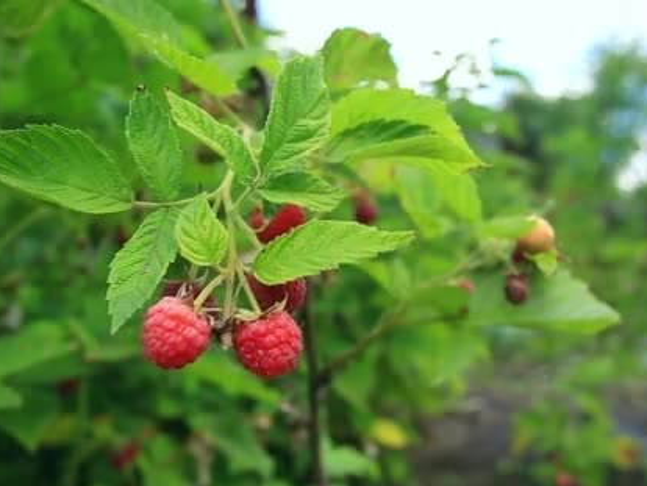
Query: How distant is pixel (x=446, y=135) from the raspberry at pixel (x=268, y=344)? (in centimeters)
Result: Around 9.9 cm
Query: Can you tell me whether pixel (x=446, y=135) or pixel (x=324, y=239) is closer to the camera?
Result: Pixel (x=324, y=239)
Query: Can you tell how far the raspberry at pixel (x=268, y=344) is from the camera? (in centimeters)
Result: Around 27.3 cm
